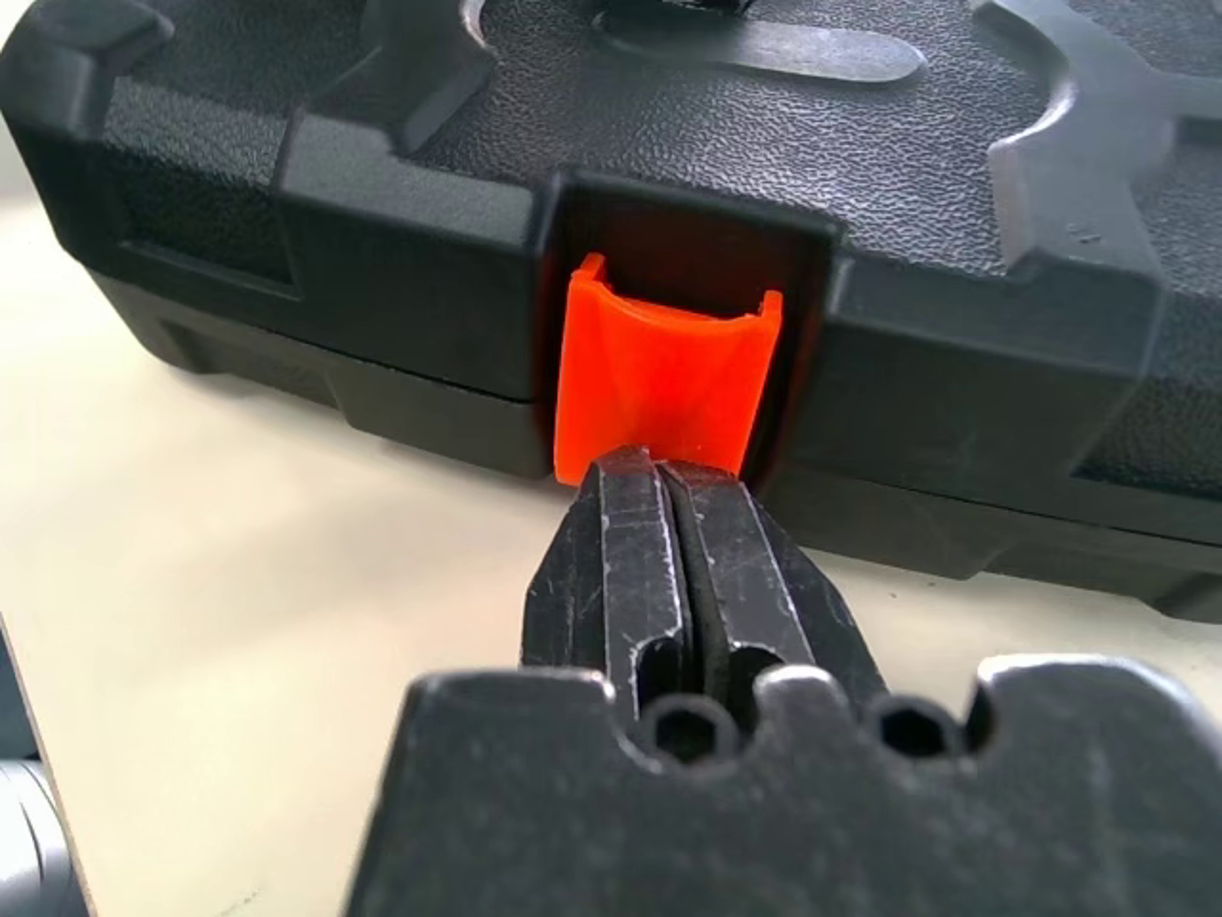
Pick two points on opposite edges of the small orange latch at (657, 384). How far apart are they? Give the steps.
True span ≈ 2.7 cm
Endpoints: (561, 364), (756, 405)
Span in the image = √((756 - 561)² + (405 - 364)²) = 199 px
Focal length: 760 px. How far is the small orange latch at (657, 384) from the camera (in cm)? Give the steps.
Depth = focal length · true span / span in the image = 760 · 2.7 / 199 = 10.3 cm
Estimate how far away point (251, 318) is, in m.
0.119
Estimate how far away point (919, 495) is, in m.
0.105
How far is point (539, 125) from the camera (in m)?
0.103
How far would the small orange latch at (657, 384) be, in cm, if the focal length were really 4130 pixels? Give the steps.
Depth = focal length · true span / span in the image = 4130 · 2.7 / 199 = 56.0 cm
